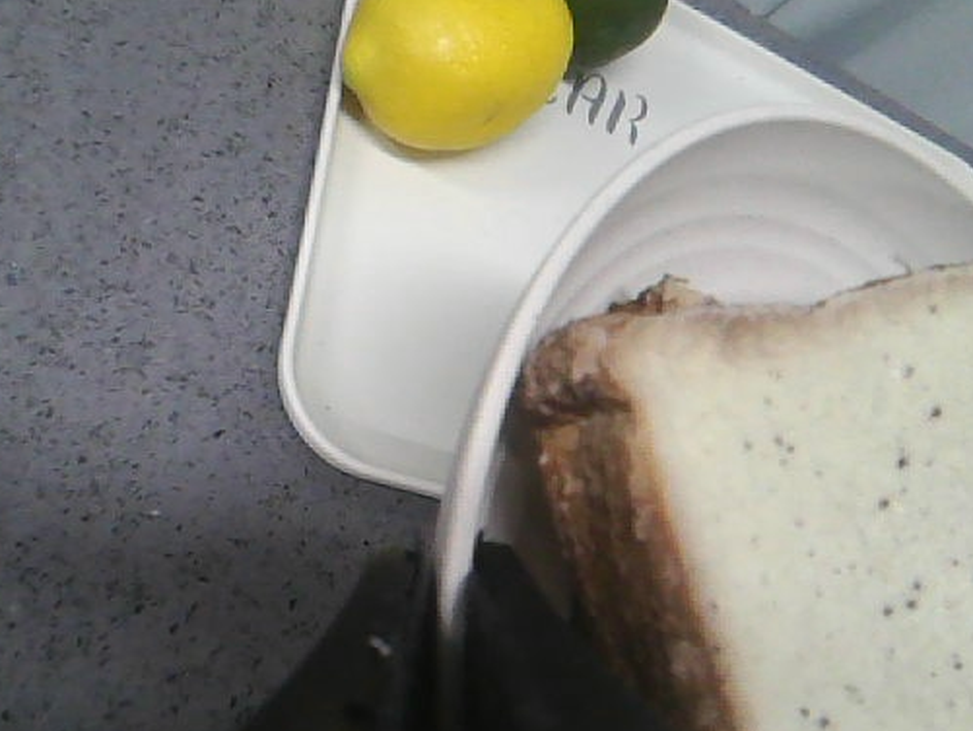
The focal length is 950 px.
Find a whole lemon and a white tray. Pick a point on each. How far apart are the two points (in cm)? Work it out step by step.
Whole lemon: at (457, 51), depth: about 30.9 cm
White tray: at (422, 249), depth: about 33.8 cm
Offset in the image plane: about 6.1 cm
Depth offset = 33.8 - 30.9 = 2.9 cm
Straight-line distance = sqrt(offset in the image plane^2 + depth offset^2) = sqrt(6.1^2 + 2.9^2) = 6.8 cm
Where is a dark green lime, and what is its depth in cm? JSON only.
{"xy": [616, 0], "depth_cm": 36.7}
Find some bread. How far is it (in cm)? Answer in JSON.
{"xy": [806, 496], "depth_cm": 12.9}
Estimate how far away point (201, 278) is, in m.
0.29
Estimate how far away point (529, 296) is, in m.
0.13
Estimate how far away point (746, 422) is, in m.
0.13
